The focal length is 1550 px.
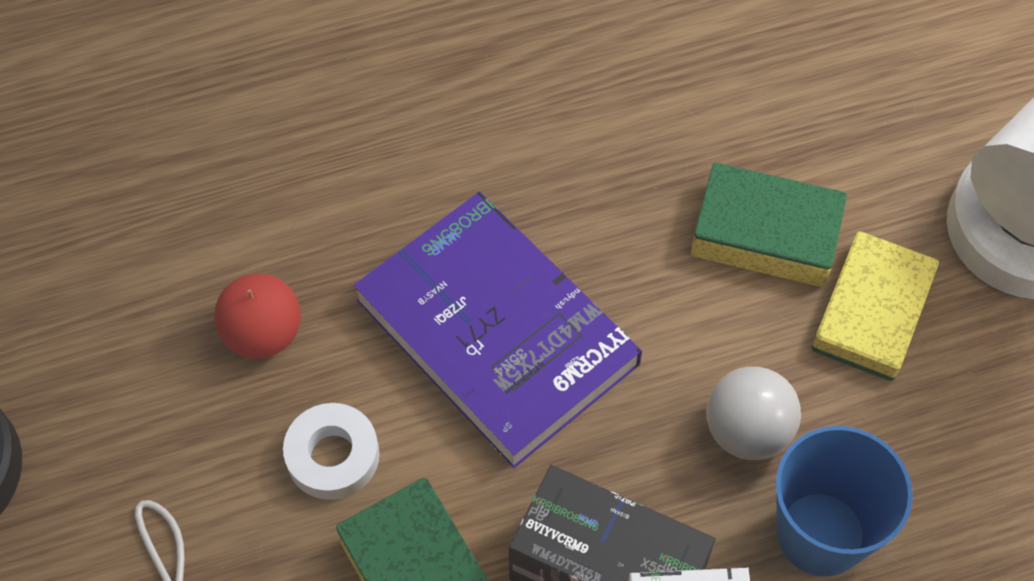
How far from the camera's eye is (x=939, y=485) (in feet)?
3.664

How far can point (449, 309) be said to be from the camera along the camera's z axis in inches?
45.54

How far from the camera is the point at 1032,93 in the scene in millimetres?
1277

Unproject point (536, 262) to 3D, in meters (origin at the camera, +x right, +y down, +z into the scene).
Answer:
(0.015, -0.021, 1.175)

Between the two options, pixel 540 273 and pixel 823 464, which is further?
pixel 540 273

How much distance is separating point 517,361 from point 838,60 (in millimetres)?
395

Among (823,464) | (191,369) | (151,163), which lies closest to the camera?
(823,464)

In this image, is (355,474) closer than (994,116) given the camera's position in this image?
Yes

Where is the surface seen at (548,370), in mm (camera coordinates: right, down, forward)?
(23, 59, 1133)

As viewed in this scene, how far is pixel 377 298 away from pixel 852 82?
1.439 feet

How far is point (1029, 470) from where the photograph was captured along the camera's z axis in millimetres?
1122

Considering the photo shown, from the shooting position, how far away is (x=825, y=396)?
1150mm

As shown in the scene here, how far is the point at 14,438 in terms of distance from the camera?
1116mm

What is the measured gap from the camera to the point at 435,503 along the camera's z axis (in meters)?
1.076

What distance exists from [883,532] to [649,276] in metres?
0.273

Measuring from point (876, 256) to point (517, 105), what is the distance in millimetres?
315

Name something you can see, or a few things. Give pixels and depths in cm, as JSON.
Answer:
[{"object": "sponge", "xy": [769, 224], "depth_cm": 117.9}, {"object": "ball", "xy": [753, 413], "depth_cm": 107.5}]

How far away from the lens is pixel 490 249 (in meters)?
1.180
